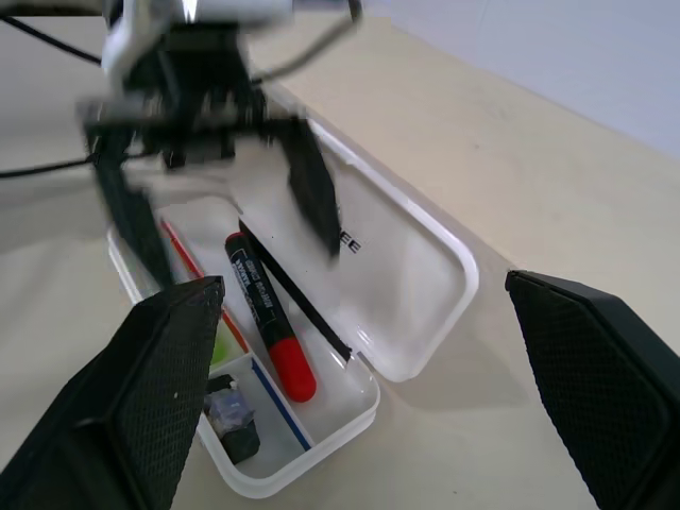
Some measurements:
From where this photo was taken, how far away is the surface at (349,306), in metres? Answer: 0.264 m
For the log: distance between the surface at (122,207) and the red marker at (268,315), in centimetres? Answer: 10.9 cm
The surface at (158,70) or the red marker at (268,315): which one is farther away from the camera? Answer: The red marker at (268,315)
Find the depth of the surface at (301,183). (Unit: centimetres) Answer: 19.5 cm
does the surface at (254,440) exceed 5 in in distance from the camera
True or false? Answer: True
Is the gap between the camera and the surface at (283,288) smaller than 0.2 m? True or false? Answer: False
